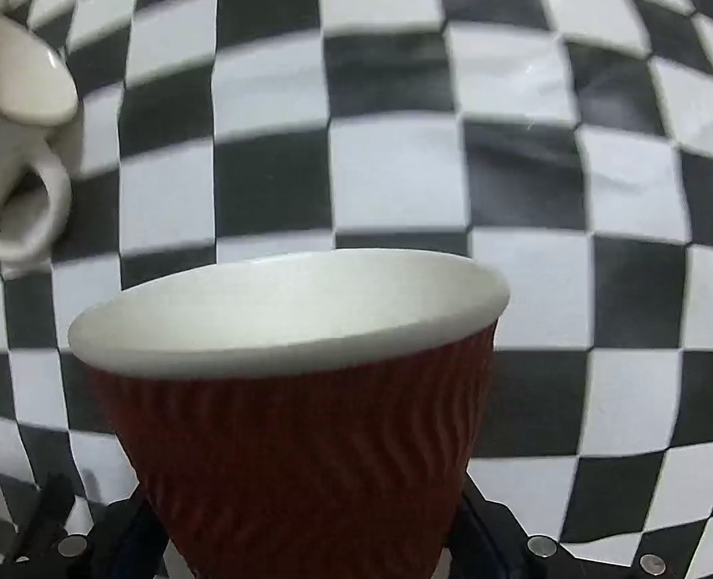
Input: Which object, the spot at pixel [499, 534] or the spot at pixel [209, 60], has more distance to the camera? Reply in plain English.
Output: The spot at pixel [209, 60], by depth.
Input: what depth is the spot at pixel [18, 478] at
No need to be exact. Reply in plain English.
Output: That's 15 centimetres.
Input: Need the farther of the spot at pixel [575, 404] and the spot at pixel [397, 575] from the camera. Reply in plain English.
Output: The spot at pixel [575, 404].
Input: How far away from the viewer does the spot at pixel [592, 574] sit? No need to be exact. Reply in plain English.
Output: The camera is 6 centimetres from the spot at pixel [592, 574].
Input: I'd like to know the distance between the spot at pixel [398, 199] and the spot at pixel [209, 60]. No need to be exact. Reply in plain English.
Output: roughly 9 centimetres
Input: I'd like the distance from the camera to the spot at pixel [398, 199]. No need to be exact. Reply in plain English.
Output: It's about 12 centimetres away.
